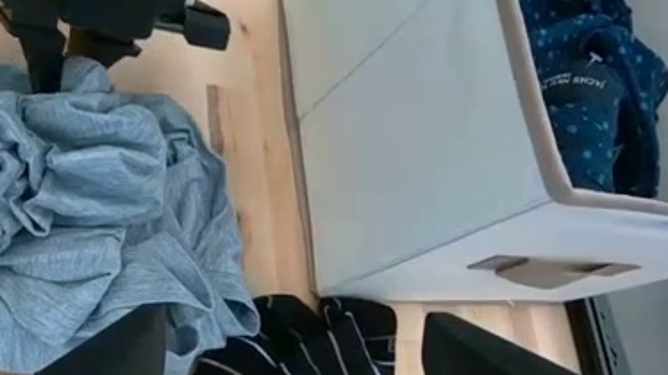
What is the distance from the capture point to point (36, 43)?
296 mm

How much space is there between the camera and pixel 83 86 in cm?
31.8

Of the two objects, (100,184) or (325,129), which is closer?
(100,184)

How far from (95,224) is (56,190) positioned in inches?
1.09

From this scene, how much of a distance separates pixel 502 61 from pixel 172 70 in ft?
0.771

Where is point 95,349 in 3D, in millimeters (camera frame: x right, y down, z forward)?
(-35, 23, 78)

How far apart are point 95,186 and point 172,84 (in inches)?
5.70

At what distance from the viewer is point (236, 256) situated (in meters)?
0.356

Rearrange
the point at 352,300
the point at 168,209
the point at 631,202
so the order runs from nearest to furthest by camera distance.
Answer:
the point at 631,202, the point at 168,209, the point at 352,300

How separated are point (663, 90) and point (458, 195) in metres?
0.264

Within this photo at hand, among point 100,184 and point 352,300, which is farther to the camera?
point 352,300

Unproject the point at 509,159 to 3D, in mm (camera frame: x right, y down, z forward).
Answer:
(81, -12, 290)

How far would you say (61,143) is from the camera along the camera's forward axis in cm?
29.7

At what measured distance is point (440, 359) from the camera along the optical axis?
10.0 cm

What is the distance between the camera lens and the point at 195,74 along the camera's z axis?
0.433m

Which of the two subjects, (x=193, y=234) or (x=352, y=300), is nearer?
(x=193, y=234)

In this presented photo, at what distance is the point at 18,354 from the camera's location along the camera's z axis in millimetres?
274

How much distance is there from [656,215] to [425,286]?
0.154 meters

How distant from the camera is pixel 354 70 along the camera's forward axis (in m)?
0.407

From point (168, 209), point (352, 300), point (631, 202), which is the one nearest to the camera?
point (631, 202)

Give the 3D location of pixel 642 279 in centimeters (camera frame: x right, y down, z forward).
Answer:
(24.5, 7.6, 50.4)

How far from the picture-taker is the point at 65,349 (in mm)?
287

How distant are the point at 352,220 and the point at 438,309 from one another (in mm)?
147
